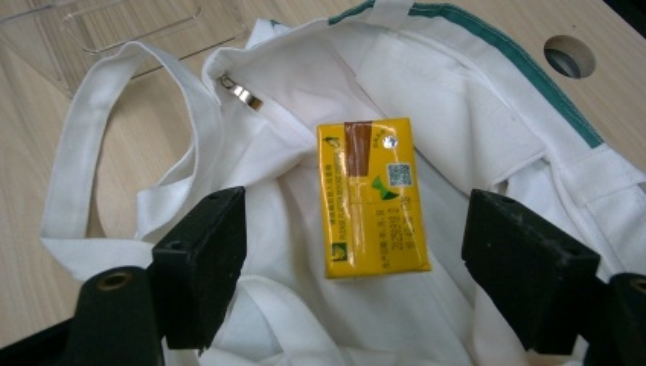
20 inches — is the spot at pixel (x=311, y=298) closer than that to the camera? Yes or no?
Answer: yes
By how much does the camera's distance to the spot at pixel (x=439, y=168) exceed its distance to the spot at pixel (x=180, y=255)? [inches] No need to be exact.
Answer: 7 inches farther.
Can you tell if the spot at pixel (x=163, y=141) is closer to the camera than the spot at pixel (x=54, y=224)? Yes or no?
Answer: no
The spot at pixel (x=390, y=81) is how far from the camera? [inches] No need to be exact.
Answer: 9 inches, roughly.
